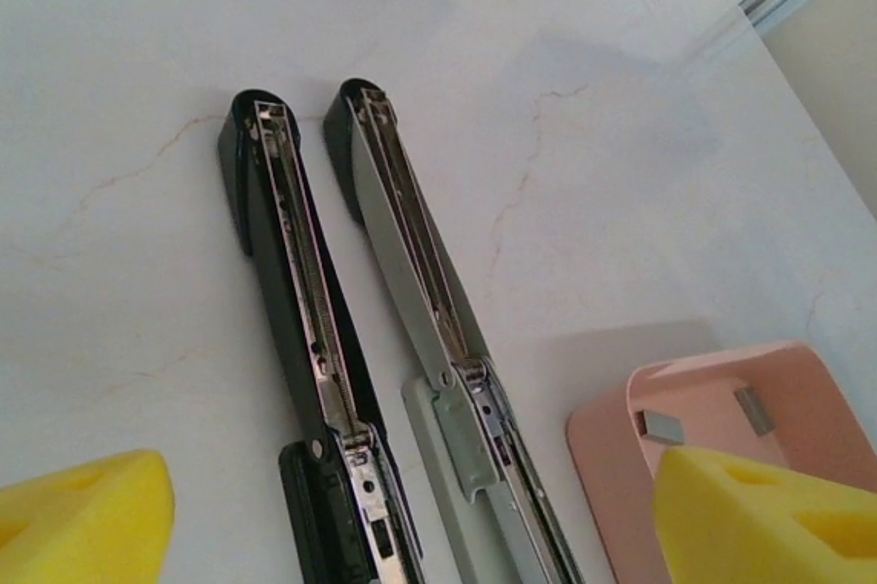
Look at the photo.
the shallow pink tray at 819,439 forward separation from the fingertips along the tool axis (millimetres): 191
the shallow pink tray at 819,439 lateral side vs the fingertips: right
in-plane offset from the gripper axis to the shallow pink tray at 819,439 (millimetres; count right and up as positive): (233, -168)
